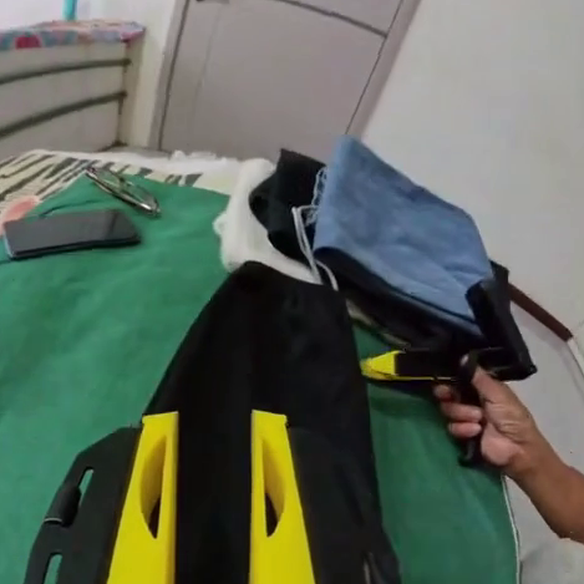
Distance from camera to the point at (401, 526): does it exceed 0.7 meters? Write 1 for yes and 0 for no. 0
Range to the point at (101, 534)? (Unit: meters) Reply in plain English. I'd estimate 0.057 meters.
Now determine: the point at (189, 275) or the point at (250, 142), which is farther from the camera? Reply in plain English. My answer is the point at (250, 142).
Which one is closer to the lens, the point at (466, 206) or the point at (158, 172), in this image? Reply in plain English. The nearer one is the point at (158, 172).
